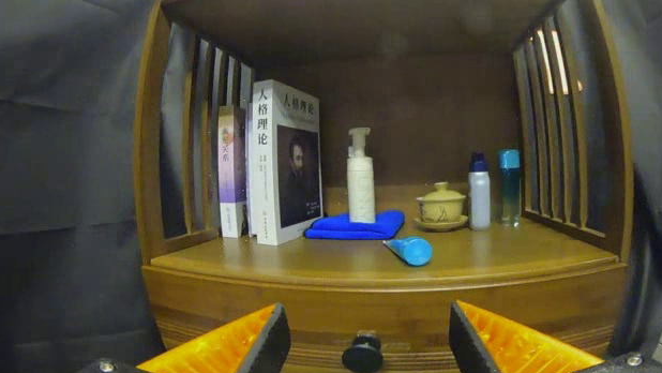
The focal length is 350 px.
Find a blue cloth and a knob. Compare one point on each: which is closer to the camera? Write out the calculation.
Blue cloth: pixel (330, 227), depth ≈ 52.4 cm
Knob: pixel (363, 358), depth ≈ 25.2 cm
Compare the depths: 25.2 < 52.4
Closer to the camera: knob
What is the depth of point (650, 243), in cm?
87.3
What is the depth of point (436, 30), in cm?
53.4
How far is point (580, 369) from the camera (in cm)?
7.2
